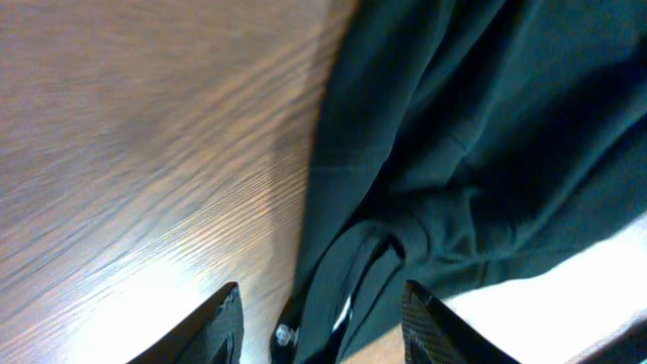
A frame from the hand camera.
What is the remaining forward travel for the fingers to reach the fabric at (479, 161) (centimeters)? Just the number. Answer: 9.4
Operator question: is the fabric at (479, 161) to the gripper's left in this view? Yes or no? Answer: no
